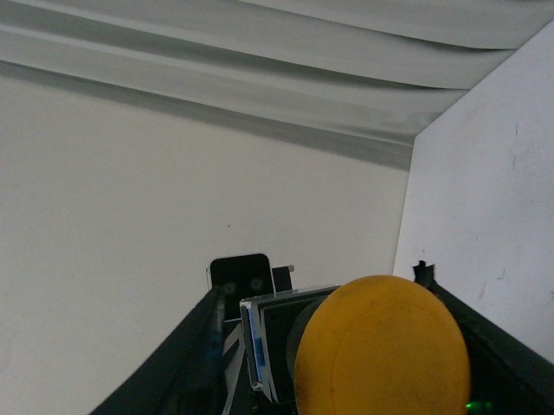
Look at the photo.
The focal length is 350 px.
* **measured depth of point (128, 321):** 81.6 cm
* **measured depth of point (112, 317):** 81.6 cm
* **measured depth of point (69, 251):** 82.6 cm
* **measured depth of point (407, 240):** 79.6 cm
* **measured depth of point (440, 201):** 68.0 cm
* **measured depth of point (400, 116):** 76.8 cm
